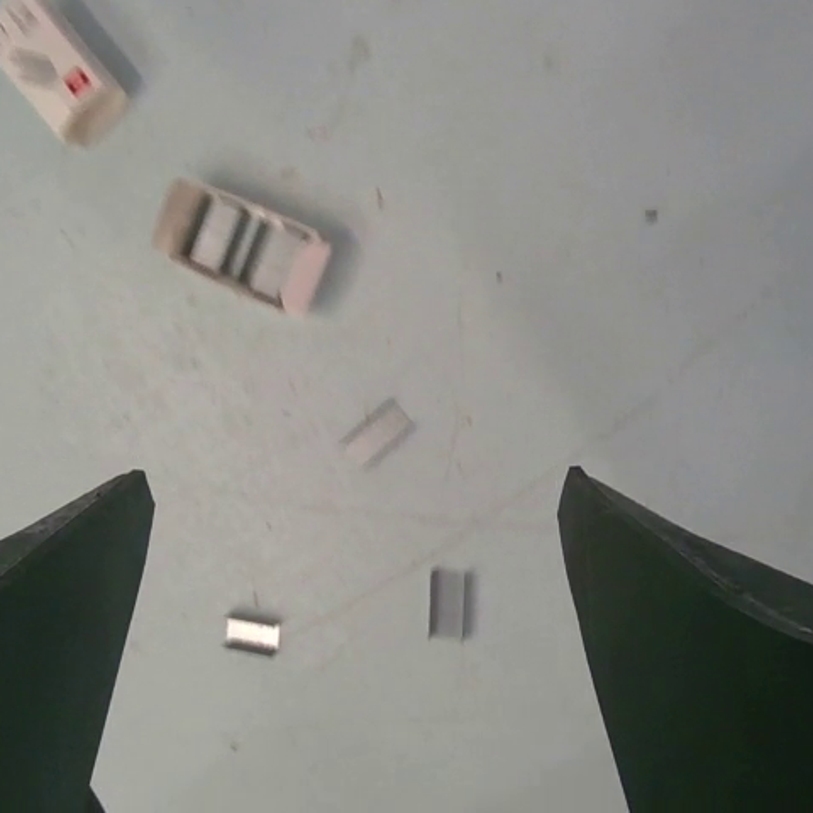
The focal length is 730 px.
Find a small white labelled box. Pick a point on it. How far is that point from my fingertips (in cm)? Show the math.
Where the fingertips would meet: at (352, 489), depth ≈ 14.9 cm
Small white labelled box: at (71, 92), depth ≈ 27.7 cm
Ahead = object depth - fingertip depth = 27.7 - 14.9 = 12.8 cm
Right of the fingertips ≈ -10.9 cm
Down from the fingertips ≈ -13.7 cm
Straight-line distance = √(ahead² + right² + down²) = √(12.8² + (-10.9)² + (-13.7)²) = 21.7 cm
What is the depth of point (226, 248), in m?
0.286
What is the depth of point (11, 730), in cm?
8.9
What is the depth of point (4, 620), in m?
0.087
